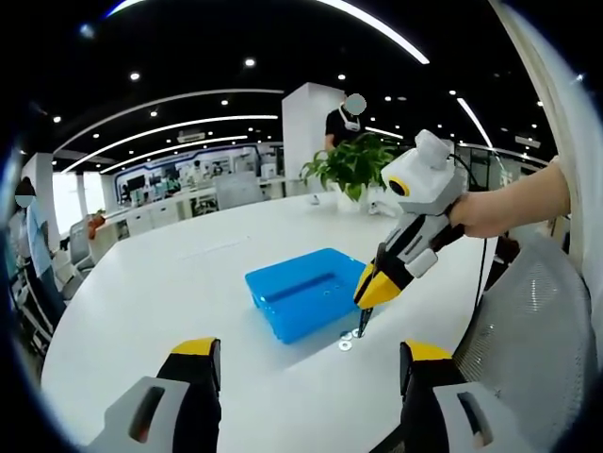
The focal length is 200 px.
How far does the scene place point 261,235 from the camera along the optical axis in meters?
0.611

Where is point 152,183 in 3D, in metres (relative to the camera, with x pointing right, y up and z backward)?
(-3.968, 1.519, -3.577)

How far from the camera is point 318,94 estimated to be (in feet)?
8.103

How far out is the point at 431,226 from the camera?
0.173 meters

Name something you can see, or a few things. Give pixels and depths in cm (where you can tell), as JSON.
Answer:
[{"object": "loose washers", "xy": [346, 344], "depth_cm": 22.4}, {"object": "tweezers", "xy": [363, 326]}]

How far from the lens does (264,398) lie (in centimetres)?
15.6

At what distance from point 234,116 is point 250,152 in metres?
1.073

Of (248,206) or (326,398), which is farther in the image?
(248,206)

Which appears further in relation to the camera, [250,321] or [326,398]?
[250,321]

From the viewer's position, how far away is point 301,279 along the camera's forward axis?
1.125 feet

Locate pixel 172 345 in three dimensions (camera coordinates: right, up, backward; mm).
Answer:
(-200, -144, -207)

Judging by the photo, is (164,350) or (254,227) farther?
(254,227)

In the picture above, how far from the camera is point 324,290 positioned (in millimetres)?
330

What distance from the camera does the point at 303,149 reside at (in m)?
2.882

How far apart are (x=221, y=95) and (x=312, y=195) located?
11.716ft

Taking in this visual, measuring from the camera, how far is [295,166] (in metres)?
3.227

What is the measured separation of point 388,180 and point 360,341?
0.195 meters

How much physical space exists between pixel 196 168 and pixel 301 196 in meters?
4.285
